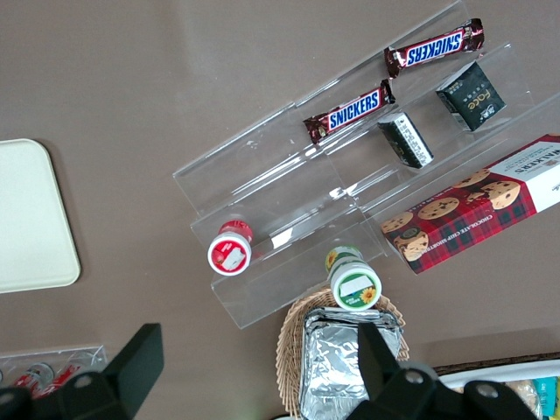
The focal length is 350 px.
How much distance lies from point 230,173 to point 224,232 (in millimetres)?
166

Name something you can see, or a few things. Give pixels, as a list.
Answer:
- tray (30, 219)

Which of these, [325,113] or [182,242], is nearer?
[325,113]

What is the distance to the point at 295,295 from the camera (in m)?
0.491

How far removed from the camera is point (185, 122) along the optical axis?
1.779ft

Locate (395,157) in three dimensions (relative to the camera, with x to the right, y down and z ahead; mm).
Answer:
(178, -81, 560)

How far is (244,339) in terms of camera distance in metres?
0.636

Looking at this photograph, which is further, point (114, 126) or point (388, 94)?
point (114, 126)

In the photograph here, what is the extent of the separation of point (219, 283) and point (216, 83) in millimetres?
301

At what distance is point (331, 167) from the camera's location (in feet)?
1.849

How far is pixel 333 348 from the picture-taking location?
21.86 inches

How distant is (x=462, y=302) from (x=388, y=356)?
1.948ft

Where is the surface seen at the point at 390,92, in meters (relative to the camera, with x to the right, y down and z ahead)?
(0.144, -0.158, 0.476)

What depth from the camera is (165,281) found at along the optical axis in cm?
60.4

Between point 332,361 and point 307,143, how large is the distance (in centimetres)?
35.0

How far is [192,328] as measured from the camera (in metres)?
0.627

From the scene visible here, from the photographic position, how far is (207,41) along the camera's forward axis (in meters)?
0.519

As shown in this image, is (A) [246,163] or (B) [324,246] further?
(A) [246,163]
